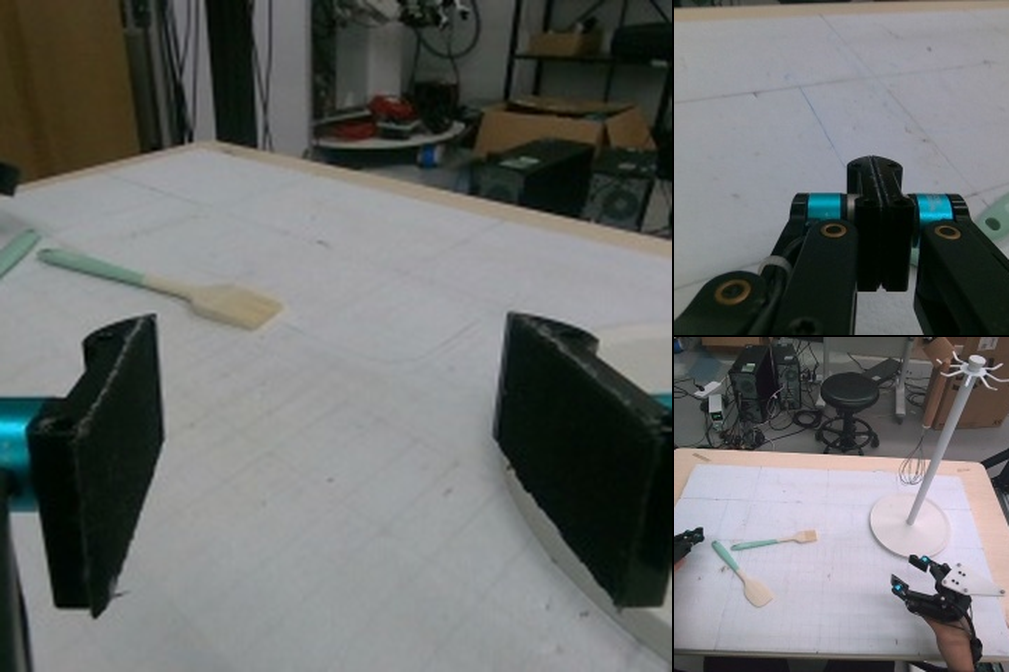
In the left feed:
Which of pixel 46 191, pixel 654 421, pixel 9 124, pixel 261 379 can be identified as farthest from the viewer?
pixel 9 124

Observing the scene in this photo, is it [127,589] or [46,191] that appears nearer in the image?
[127,589]

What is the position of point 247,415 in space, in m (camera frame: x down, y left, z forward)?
(0.036, 0.040, 0.271)

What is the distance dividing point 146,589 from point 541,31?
3.414 m

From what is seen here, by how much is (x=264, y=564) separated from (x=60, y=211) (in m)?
0.427

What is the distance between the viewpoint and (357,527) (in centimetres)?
21.8

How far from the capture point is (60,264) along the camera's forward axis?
0.412 metres

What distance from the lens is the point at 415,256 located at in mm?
427

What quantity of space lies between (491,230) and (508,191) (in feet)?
4.261

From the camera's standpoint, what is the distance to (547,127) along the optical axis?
2.519 metres

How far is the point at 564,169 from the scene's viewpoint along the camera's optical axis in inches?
69.06

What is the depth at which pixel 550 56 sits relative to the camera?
9.809ft

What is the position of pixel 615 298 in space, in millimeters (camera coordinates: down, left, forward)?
(-22, -161, 374)

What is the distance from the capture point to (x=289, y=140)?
2596mm

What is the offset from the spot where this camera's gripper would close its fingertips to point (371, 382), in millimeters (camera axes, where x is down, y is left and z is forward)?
(16, -19, 183)

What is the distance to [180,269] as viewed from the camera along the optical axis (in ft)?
1.343

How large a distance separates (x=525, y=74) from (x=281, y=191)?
10.205 feet

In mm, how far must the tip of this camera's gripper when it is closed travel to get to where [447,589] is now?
118

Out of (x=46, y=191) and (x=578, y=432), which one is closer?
(x=578, y=432)

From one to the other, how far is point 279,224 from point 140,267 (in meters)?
0.121

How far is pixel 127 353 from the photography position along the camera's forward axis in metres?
0.087

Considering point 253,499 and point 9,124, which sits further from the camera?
point 9,124

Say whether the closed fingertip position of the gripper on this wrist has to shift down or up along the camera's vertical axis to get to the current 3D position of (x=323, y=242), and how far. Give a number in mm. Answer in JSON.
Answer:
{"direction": "up", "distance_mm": 75}

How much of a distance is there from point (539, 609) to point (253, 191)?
44.5 centimetres

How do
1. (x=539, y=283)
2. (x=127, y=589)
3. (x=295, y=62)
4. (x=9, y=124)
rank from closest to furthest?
1. (x=127, y=589)
2. (x=539, y=283)
3. (x=9, y=124)
4. (x=295, y=62)

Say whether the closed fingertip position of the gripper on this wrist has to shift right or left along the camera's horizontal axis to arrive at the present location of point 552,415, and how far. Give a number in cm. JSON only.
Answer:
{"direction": "right", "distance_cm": 3.4}

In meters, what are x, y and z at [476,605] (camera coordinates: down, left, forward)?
(0.083, -0.043, 0.192)
